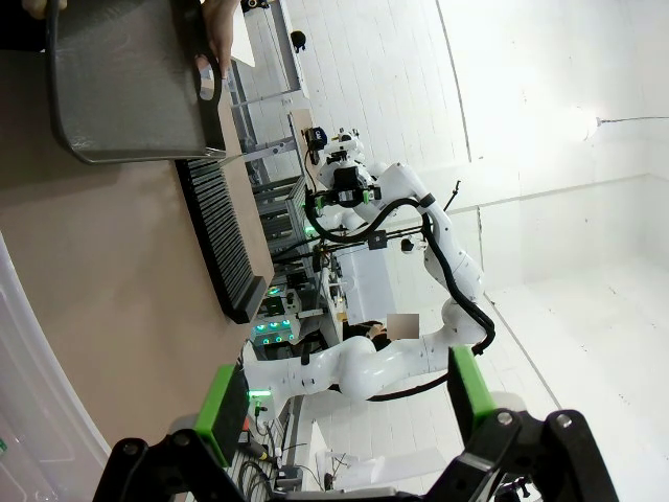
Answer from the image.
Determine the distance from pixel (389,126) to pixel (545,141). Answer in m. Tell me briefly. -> Close to 1.89 metres.
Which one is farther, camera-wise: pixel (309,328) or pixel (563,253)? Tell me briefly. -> That's pixel (563,253).
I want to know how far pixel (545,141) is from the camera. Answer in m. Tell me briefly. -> Somewhere near 3.86 metres.
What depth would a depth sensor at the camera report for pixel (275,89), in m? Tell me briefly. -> Pixel (275,89) sits about 3.62 metres away.
